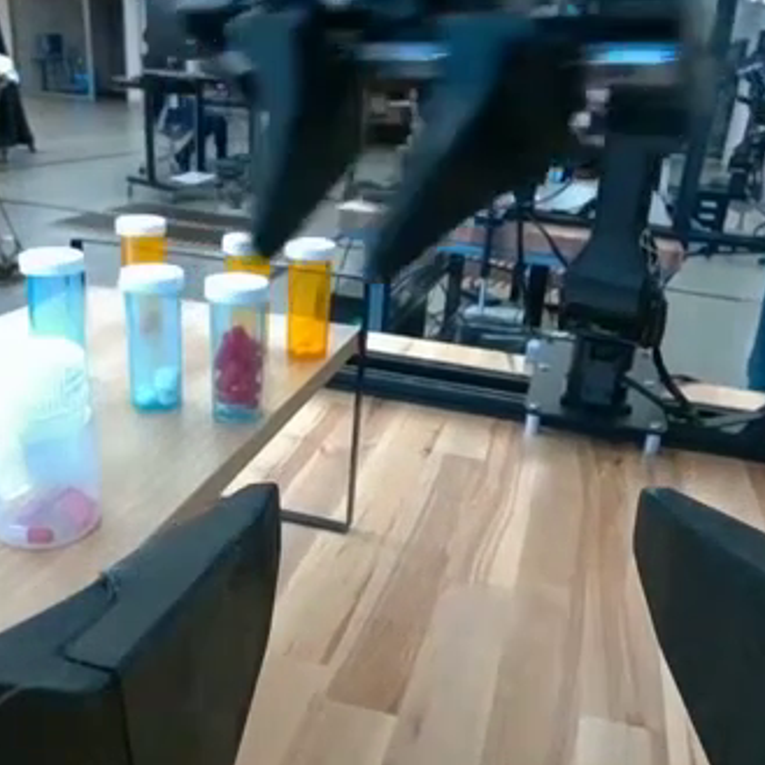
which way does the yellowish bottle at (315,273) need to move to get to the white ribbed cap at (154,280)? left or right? left
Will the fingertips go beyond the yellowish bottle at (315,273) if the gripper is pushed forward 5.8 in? no
